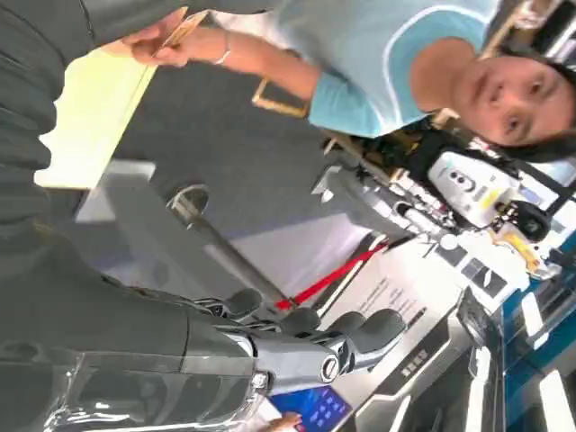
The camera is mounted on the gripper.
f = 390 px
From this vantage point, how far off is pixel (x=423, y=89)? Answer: about 73.2 cm
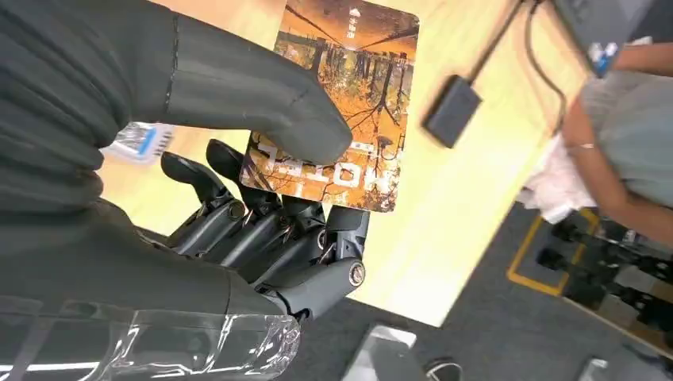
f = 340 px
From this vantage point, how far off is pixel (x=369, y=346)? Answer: about 114.0 cm
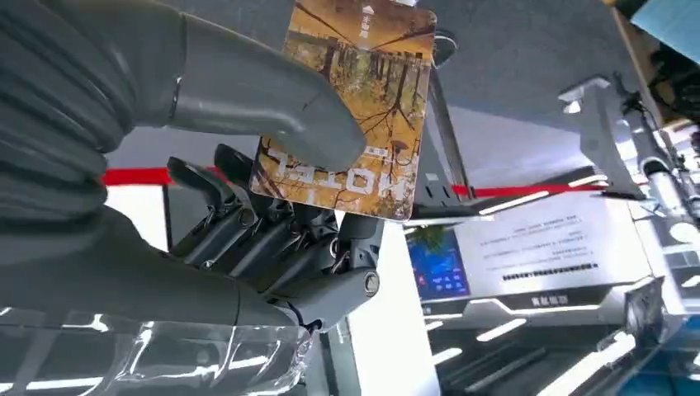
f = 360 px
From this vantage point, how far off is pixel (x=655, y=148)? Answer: about 144.2 cm
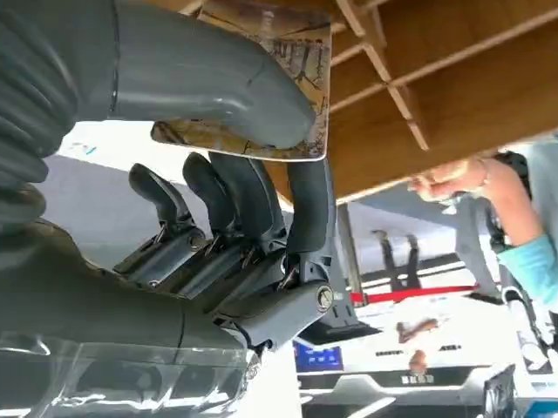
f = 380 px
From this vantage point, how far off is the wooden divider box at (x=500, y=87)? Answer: about 19.0 cm
